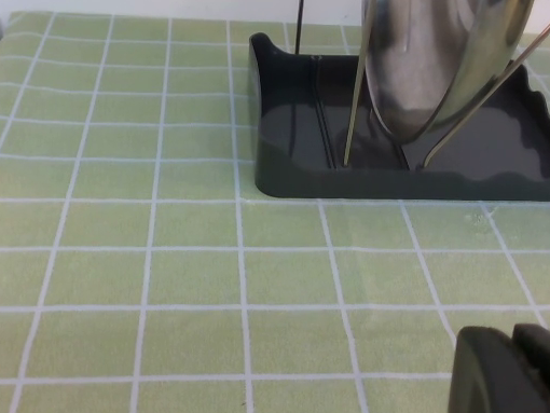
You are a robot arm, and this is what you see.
(1) I need to know if pixel [473, 353] is closer than 60 mm to the camera. (yes/no)
Solution: No.
(2) Along the viewing direction, how far away is the rack at [417, 173] in millimeters? Reply in plain English.
Solution: Roughly 390 mm.
(3) Camera-wise, pixel [356, 58] or pixel [76, 156], which is closer? Reply in plain English.
Solution: It looks like pixel [76, 156] is nearer.
(4) How far is pixel [125, 233] from where the picture was taken in millimeters? Reply in plain English.
Solution: I'd say 363 mm.
(5) From the camera, how far is pixel [473, 311] in millimeters? Reply in plain English.
Solution: Maybe 336 mm.
(6) Need depth of pixel [389, 66] from the camera. Measure in millimeters. Reply in plain English.
Solution: About 425 mm from the camera.
(7) Give the depth of pixel [317, 21] relative to the camera. Measure in millimeters. Reply in plain English.
Solution: I'd estimate 594 mm.
(8) If I drew a straight line from pixel [76, 156] to pixel [125, 233], how long would it be in millimeters? Reply in plain English.
Solution: About 84 mm apart.
